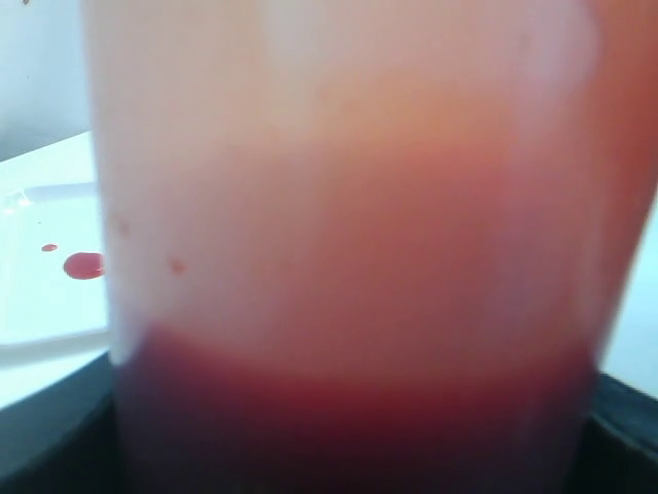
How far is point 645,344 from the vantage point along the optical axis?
32.9 centimetres

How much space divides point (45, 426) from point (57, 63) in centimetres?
50.6

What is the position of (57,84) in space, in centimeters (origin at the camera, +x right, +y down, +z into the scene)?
(-26.2, -13.5, 49.5)

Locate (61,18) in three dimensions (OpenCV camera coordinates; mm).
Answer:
(-246, -190, 473)

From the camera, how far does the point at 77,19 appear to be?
0.487 metres

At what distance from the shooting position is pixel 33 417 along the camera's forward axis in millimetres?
69

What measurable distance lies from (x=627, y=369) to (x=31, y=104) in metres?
0.528

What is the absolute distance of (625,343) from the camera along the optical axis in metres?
0.328

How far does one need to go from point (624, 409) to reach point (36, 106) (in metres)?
0.536

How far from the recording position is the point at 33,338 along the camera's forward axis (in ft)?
0.947

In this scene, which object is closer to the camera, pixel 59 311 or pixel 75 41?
pixel 59 311

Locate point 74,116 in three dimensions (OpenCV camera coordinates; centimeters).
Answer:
(-26.1, -11.0, 52.7)

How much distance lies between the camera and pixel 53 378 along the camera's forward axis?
266 millimetres

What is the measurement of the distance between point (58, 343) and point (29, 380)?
0.027 m

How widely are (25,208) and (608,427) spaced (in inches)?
17.08

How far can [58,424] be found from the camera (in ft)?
0.223

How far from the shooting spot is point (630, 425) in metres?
0.073

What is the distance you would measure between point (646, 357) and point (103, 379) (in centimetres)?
33.8

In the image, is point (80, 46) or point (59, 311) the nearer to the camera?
point (59, 311)

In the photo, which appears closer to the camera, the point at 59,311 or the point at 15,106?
the point at 59,311

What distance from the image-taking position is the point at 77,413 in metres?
0.071
